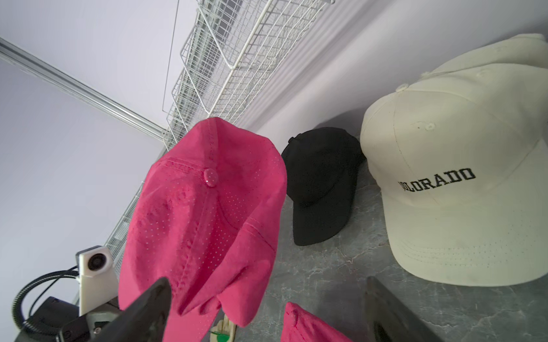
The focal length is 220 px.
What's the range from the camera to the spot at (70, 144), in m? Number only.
0.666

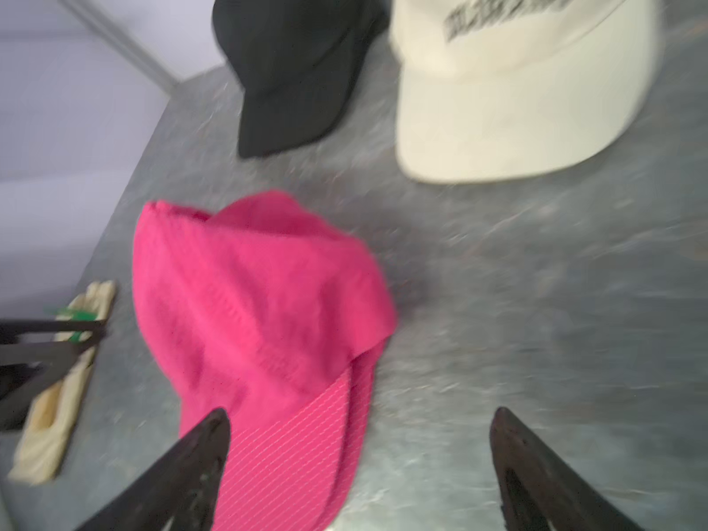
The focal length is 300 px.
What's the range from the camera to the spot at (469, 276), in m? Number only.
0.210

